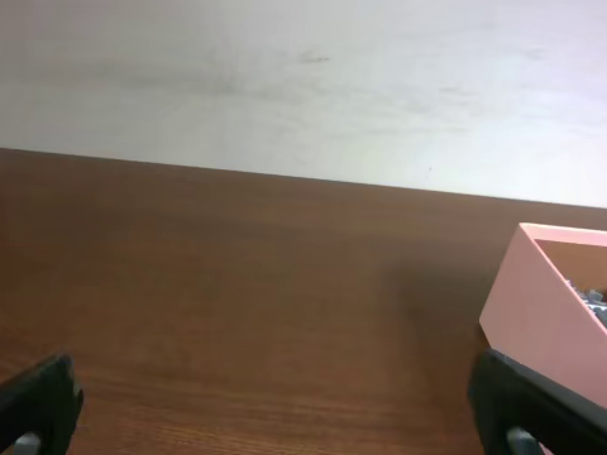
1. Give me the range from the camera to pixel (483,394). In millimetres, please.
92 millimetres
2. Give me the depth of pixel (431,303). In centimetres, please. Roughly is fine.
40 centimetres
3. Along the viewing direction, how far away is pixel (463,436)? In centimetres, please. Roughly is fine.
28 centimetres
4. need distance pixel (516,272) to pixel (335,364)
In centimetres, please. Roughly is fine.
15 centimetres
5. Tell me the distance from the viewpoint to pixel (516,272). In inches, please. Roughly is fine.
13 inches
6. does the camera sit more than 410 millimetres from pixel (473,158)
yes
